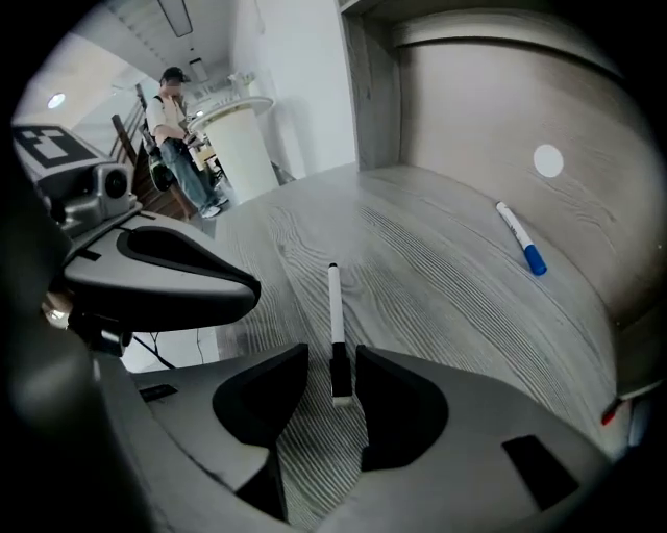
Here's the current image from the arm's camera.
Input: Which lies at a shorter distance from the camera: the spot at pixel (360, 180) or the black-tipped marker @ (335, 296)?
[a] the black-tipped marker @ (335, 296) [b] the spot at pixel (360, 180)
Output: [a] the black-tipped marker @ (335, 296)
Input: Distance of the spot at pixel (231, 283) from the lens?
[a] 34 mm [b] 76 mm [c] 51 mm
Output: [b] 76 mm
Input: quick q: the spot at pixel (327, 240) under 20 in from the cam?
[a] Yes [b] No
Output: [a] Yes
